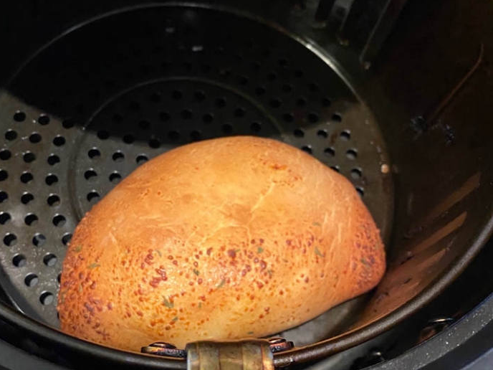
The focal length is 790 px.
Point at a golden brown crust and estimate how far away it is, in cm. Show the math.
Pixel: (218, 247)
Edges: (61, 282), (370, 216)
Apparent size = √((370 - 61)² + (282 - 216)²) = 316 px
True size ≈ 14.3 cm
Distance from the camera = focal length × true size / apparent size = 790 × 14.3 / 316 = 35.8 cm
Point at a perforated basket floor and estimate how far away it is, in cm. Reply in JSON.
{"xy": [148, 117], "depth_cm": 43.6}
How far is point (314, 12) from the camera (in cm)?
44.7
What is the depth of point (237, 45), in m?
0.460
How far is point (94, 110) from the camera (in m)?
0.432
